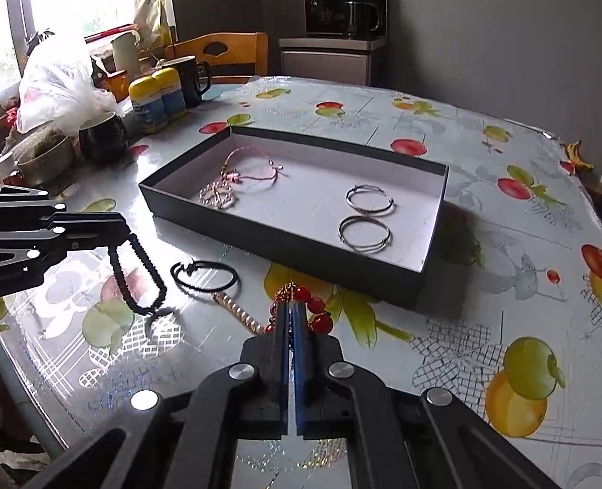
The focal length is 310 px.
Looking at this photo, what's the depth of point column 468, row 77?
~112.4 centimeters
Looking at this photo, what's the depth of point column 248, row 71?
~82.7 centimeters
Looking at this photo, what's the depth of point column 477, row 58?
~104.1 centimeters
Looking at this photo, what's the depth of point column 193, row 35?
~104.4 centimeters
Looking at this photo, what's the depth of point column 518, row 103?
~106.3 centimeters
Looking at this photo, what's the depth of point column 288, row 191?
~33.7 centimeters
